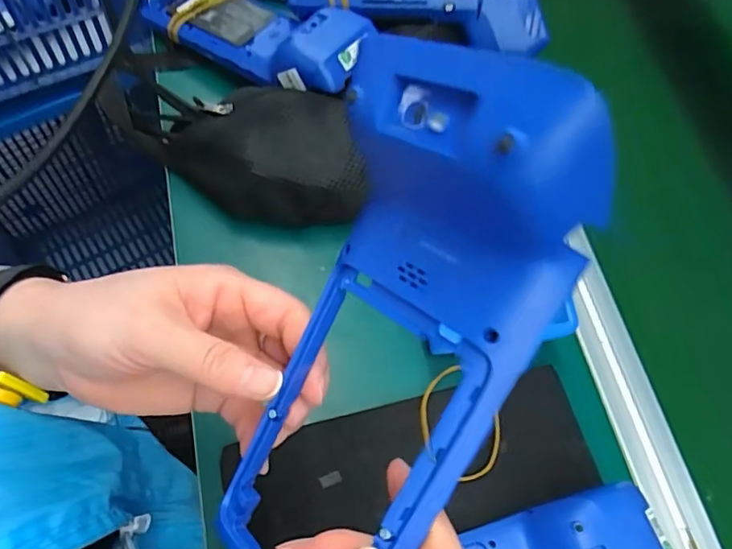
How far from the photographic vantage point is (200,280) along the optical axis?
0.222m

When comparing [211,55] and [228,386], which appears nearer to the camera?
[228,386]

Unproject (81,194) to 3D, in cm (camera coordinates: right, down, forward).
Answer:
(-37.8, -10.6, 69.2)

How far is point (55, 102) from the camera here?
56.3cm

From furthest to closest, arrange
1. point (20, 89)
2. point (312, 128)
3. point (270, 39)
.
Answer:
point (20, 89), point (270, 39), point (312, 128)

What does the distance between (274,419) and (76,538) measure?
100 mm

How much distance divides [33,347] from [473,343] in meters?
0.185

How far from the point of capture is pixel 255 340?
23.4 centimetres

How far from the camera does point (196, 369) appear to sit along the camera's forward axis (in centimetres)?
20.1

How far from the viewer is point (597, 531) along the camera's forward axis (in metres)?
0.307

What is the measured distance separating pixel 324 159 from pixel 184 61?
8.15 inches

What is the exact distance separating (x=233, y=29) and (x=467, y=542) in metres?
0.459

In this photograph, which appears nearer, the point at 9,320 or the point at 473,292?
the point at 473,292

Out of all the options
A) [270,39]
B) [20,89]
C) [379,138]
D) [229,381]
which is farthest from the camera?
[20,89]

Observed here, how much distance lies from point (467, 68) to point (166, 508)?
1.139 ft

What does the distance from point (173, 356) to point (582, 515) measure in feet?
0.830

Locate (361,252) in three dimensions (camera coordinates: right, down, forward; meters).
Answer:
(-0.002, -0.007, 0.184)

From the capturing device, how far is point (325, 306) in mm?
194

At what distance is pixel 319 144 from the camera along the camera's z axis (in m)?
0.408

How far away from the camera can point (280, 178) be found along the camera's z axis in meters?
0.408

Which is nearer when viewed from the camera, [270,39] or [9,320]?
[9,320]

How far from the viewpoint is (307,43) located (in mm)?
444

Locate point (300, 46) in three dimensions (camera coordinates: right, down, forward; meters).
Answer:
(-0.054, -0.180, 0.440)
